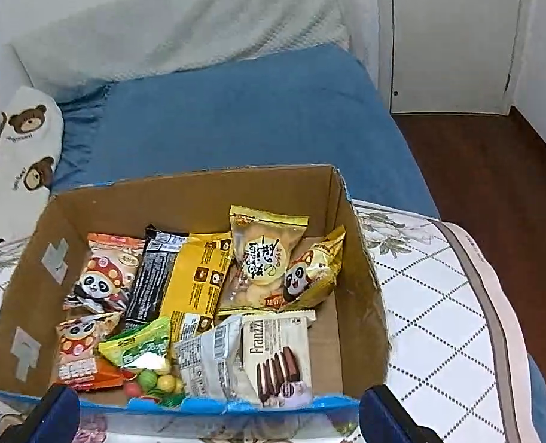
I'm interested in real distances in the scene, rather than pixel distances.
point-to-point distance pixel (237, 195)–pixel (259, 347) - 0.166 meters.
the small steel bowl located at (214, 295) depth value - Not in the image.
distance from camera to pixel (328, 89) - 1.257 meters.
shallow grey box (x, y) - Not in frame.
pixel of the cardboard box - (365, 298)
